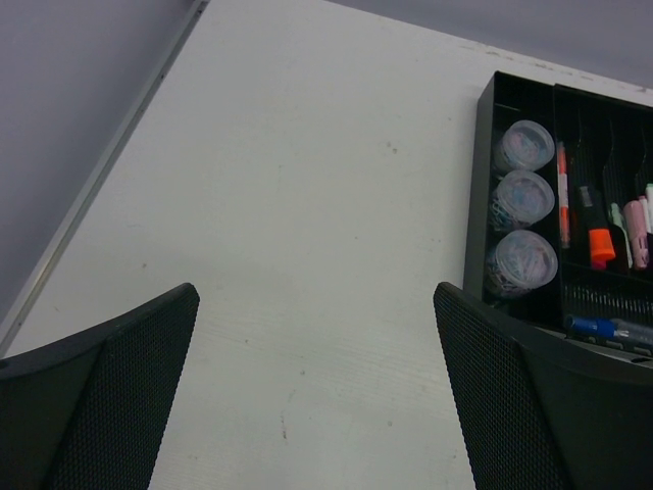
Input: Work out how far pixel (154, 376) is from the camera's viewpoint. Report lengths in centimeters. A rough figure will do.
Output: About 12 centimeters.
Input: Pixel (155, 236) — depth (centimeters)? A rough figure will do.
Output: About 42 centimeters.
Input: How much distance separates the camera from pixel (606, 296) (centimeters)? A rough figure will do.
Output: About 43 centimeters.
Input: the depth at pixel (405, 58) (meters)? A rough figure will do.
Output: About 0.56 meters.
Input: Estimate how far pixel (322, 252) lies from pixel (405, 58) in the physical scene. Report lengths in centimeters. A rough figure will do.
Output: About 32 centimeters.
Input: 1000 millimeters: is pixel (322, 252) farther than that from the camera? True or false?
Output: False.
